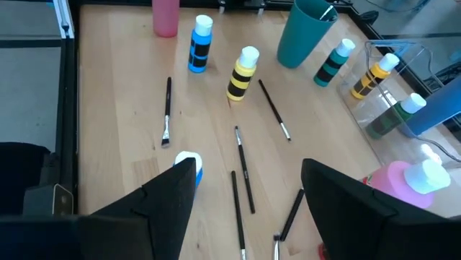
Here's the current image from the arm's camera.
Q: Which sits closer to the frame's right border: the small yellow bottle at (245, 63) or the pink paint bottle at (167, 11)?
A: the small yellow bottle
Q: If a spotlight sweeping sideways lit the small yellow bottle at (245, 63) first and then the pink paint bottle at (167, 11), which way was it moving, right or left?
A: left
